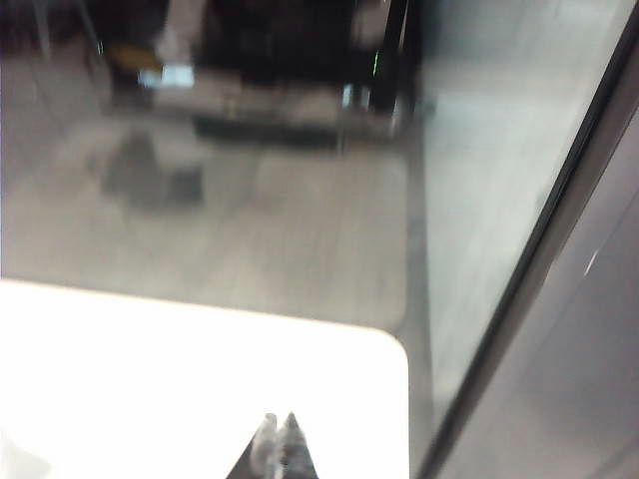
1. Point (118,425) is less than 20 centimeters from camera, true? Answer yes or no.
No.
2. Could you estimate how far point (73,405) is from the camera? Round it.
Maybe 53 centimeters.
3. Where along the depth axis is point (7,453), counting from the camera? Round it.
48 centimeters from the camera.
4. Quick check: how far is point (607,406) from point (553,411)? Round it.
Close to 7 centimeters.
5. So how far is point (118,425) from point (7,453)? Round it.
Somewhere around 11 centimeters.
6. Compared with point (551,347), is point (553,411) farther from the camera? Answer yes or no.
Yes.
